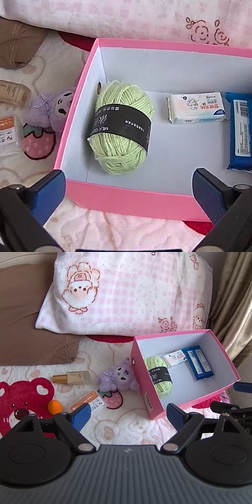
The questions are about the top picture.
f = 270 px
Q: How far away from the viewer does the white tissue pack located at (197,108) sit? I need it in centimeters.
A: 38.9cm
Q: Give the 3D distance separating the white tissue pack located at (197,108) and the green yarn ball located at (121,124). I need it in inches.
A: 5.1in
